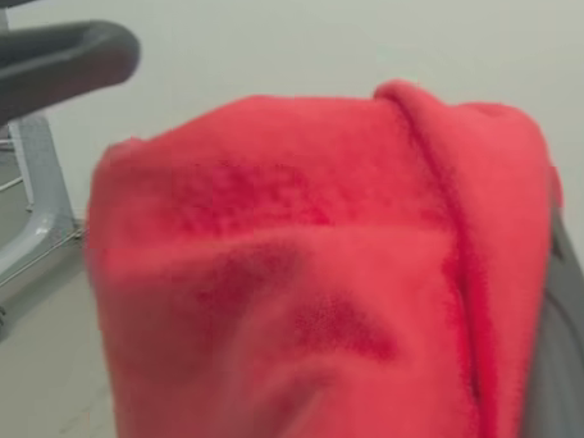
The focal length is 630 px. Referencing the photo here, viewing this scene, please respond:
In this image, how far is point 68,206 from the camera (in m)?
0.973

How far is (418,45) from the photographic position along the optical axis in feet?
1.967

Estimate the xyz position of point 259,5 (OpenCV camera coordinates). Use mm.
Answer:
(-36, -220, 665)

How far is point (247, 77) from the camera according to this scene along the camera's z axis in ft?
2.360

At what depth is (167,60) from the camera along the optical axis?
2.502 feet

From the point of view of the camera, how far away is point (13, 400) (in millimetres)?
834

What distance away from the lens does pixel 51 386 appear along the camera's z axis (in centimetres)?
84.3

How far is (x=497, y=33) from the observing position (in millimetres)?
553

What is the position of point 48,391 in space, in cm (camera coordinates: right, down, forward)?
(-25.9, 18.6, 83.4)

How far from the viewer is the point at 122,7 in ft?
2.466

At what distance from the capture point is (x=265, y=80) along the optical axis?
70.9cm
